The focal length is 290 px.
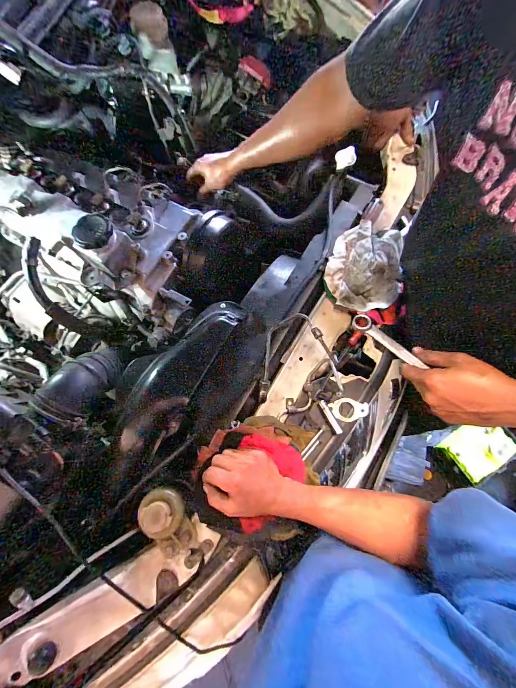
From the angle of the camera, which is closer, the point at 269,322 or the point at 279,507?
the point at 279,507

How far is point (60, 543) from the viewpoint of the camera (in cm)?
44.6

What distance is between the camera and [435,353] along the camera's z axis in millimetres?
399

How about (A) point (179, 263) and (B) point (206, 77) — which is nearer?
(A) point (179, 263)

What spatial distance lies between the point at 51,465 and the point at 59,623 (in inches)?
8.62

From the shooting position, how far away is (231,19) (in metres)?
0.682

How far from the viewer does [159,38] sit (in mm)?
677

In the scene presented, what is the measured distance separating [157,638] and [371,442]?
0.512 m

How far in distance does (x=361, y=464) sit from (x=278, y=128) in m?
0.702

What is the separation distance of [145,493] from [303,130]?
670 mm

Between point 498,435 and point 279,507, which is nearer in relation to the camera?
point 279,507

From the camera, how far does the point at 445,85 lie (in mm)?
325

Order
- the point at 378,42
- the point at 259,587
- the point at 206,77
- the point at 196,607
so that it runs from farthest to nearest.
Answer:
the point at 206,77, the point at 259,587, the point at 196,607, the point at 378,42

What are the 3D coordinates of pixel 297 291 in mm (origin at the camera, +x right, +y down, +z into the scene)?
(76, -102, 554)

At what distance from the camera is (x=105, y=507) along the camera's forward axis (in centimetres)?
47.0

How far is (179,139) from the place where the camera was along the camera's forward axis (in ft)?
2.455

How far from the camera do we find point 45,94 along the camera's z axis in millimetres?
617

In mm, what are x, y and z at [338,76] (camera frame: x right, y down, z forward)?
(120, -400, 430)

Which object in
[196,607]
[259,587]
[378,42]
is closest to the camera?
[378,42]

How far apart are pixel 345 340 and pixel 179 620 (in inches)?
21.32

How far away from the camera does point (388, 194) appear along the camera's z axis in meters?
0.641

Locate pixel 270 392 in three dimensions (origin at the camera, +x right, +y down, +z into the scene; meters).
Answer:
(0.022, 0.088, 0.523)

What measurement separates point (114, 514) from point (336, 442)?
396 mm
